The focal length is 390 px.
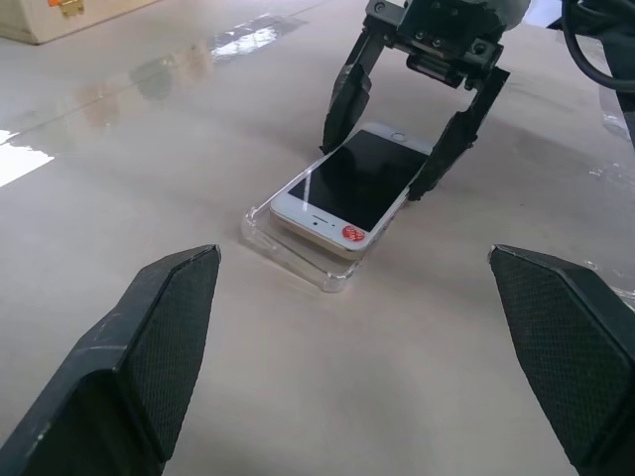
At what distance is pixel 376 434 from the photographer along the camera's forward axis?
0.128 metres

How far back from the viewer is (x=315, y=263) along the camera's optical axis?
0.605ft

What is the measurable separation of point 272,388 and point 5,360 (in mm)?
93

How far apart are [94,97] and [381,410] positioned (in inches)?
11.12

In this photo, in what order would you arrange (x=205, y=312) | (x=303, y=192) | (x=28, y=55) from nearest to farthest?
(x=205, y=312)
(x=303, y=192)
(x=28, y=55)

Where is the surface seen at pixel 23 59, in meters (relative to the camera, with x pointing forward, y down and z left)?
(0.312, -0.146, 0.240)

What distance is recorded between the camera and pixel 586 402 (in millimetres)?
65

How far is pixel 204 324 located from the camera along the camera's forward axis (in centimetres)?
8.9

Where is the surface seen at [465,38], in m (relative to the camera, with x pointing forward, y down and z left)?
(0.200, -0.103, -0.075)

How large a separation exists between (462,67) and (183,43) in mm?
275

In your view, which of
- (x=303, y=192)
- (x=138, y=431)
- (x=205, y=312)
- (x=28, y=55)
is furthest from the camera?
(x=28, y=55)

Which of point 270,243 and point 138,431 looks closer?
point 138,431

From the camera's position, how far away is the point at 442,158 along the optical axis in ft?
0.687

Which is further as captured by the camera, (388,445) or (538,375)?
(388,445)

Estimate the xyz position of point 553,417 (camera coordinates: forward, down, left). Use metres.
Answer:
(0.074, 0.034, -0.045)

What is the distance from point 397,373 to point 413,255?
0.067 m

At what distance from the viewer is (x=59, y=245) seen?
17.1cm

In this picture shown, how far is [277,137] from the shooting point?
10.32 inches

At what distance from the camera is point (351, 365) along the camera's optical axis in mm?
146

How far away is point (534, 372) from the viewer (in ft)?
0.265

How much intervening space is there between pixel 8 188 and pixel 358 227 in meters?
0.176
